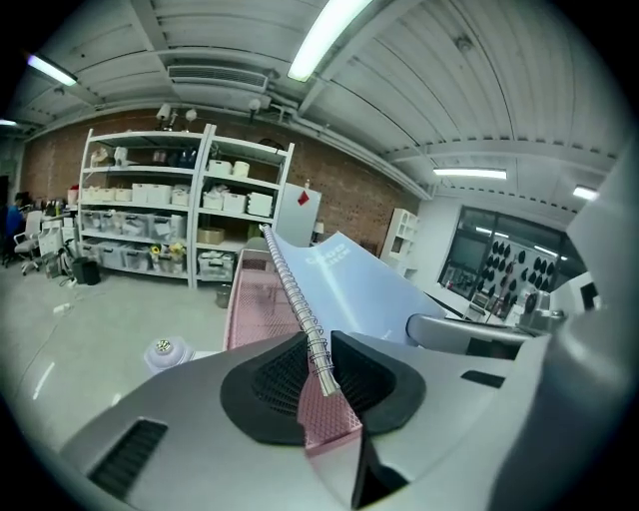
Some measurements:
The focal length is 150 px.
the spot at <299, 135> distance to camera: 2.08 m
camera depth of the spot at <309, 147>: 2.22 m
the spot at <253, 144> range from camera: 1.42 m
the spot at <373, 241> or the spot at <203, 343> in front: The spot at <203, 343>
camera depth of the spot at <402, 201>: 3.41 m
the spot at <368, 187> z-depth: 2.91 m
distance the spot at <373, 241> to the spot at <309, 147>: 2.42 m
